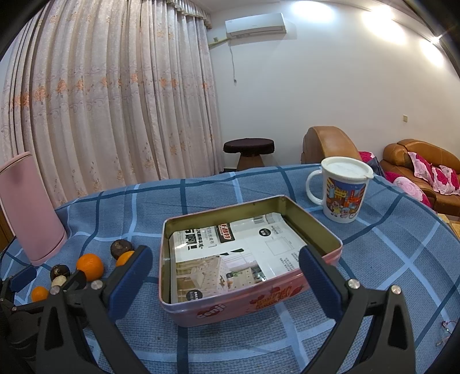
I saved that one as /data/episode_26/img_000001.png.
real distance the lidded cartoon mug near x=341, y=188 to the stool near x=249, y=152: 184.4 centimetres.
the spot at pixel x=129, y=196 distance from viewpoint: 33.6 centimetres.
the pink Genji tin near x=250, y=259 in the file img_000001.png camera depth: 22.7 centimetres.
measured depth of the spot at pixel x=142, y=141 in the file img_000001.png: 124.0 centimetres.
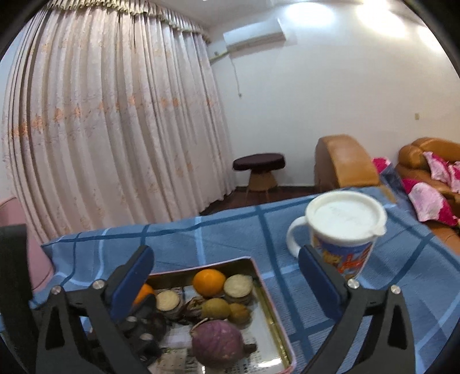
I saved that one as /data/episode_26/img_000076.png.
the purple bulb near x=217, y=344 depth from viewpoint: 10.5 centimetres.
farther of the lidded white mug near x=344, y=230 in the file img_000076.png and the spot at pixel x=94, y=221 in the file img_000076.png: The spot at pixel x=94, y=221 in the file img_000076.png.
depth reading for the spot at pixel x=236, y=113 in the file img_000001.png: 235.7 centimetres.
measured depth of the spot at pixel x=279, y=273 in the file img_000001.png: 19.7 centimetres.
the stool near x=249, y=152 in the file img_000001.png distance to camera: 200.8 centimetres.
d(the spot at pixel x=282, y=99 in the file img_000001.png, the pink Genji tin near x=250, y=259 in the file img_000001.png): 240.5 centimetres.
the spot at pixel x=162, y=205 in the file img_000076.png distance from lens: 143.1 centimetres.
